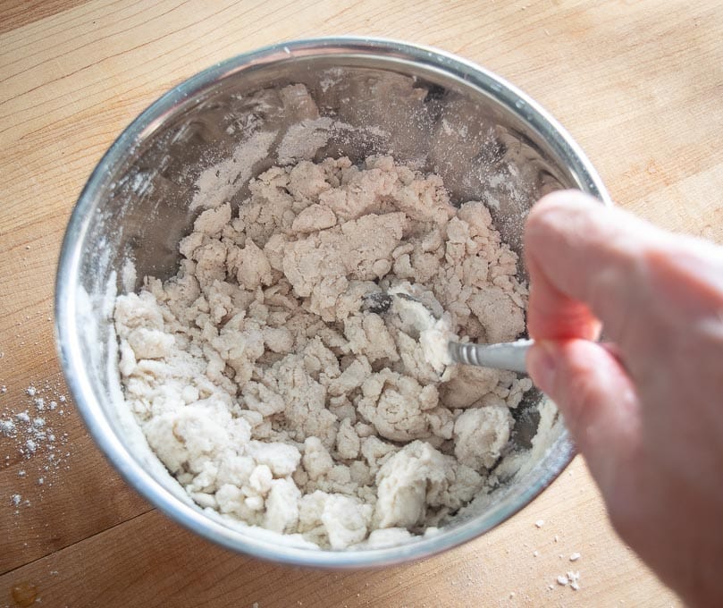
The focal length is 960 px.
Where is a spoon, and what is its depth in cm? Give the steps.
Location: (457, 348)
Opposite edges: (367, 294), (526, 369)
Size in pixels = √((526 - 367)² + (369 - 294)²) = 176 px
Real size ≈ 6.8 cm
Distance = focal length · real size / size in pixels = 960 · 6.8 / 176 = 37.1 cm
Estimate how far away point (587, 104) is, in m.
0.450
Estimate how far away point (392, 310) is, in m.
0.412
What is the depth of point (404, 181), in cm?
42.0
